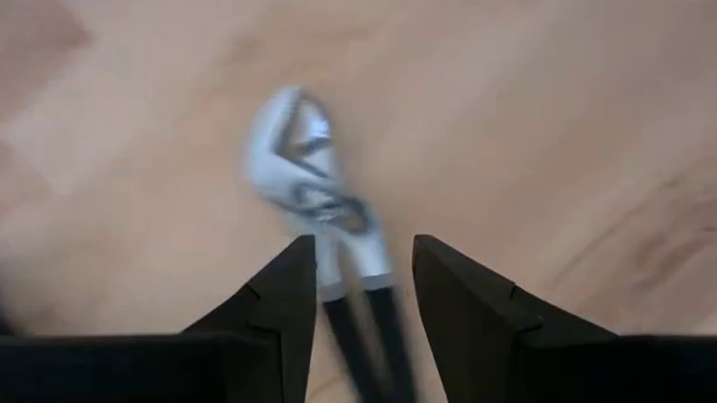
Operator: Is the pliers near (x=322, y=212) leftward or rightward of the gripper?
Robot: left
Operator: how much further does the gripper need to advance to be level with the pliers near (x=322, y=212)
Robot: 60 mm
